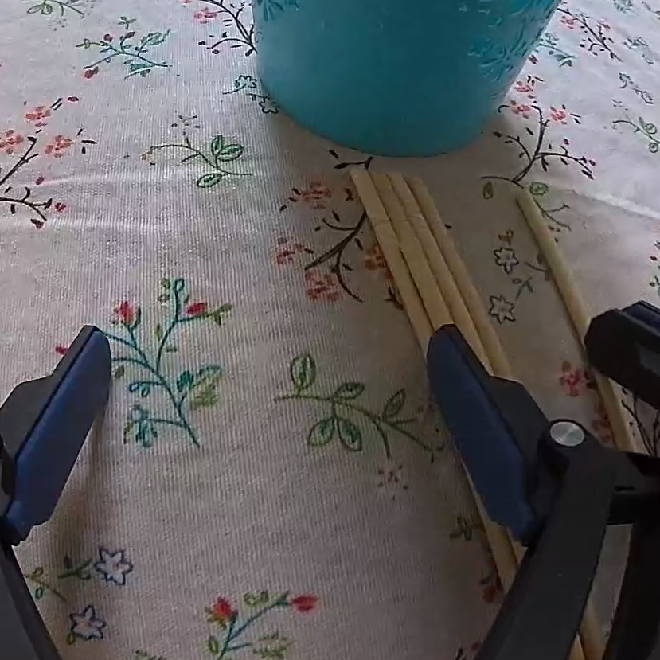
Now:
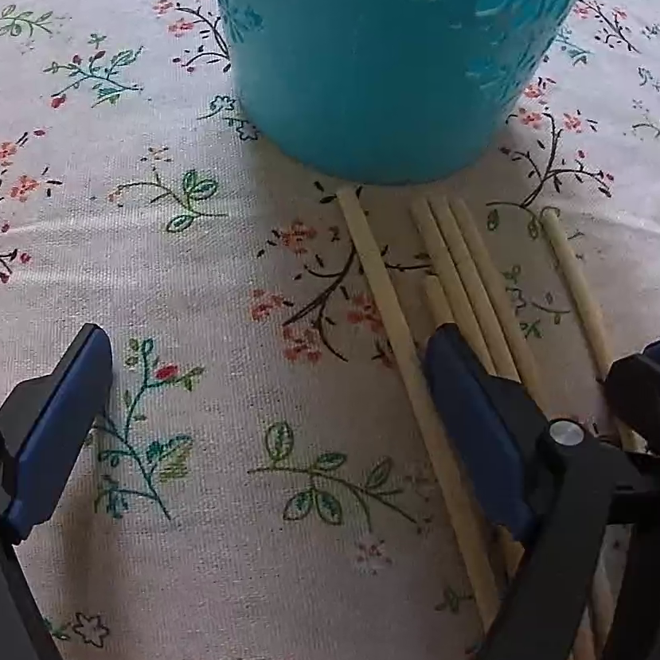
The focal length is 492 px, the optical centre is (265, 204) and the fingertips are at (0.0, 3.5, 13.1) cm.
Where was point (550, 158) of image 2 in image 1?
[538, 142]
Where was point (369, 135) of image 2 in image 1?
[382, 108]
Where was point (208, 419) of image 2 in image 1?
[237, 350]
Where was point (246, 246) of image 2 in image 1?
[270, 201]
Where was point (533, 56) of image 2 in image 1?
[525, 42]
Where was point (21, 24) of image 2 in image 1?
[52, 4]
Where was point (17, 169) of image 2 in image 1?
[51, 130]
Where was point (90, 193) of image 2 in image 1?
[123, 152]
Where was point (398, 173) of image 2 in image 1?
[403, 147]
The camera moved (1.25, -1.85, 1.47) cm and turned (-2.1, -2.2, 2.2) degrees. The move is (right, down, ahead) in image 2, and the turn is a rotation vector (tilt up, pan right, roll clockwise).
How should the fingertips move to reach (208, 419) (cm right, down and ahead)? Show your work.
Same point in image 1: (237, 350)
Lens distortion: too large to triangulate
Depth by eye ≈ 11.1 cm
Right of the camera ≈ -1.4 cm
Down from the camera ≈ 5.2 cm
Offset = (right, down, depth) - fingertips = (-1.4, 5.2, 11.1) - (0.0, 3.5, 13.1) = (-1.4, 1.7, -2.0) cm
Between the fingers? maybe
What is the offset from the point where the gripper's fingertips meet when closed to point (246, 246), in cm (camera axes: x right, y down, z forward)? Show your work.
Same point in image 1: (270, 201)
Lens distortion: small
Without the rotation = (270, 201) rotated by (2.1, 2.2, -2.2) degrees = (288, 182)
Disparity in y = 182 - 246 = -64 px
Pixels from centre = 182 - 204 = -22 px
Depth = (focal length × move down - pixels from centre × move ahead) / disparity = (492 × (-1.85) - (-22) × 1.47) / (-64) = (-910.2 - (-32.34)) / (-64) = -877.86 / (-64) = 13.7 cm
Right of the camera = (x - centre x) × depth / focal length = (246 - 265) × 13.7 / 492 = -0.5 cm
Down from the camera = (y - centre y) × depth / focal length = (246 - 204) × 13.7 / 492 = 1.2 cm
Offset = (right, down, depth) - fingertips = (-0.5, 1.2, 13.7) - (0.0, 3.5, 13.1) = (-0.5, -2.3, 0.6) cm
Between the fingers? no
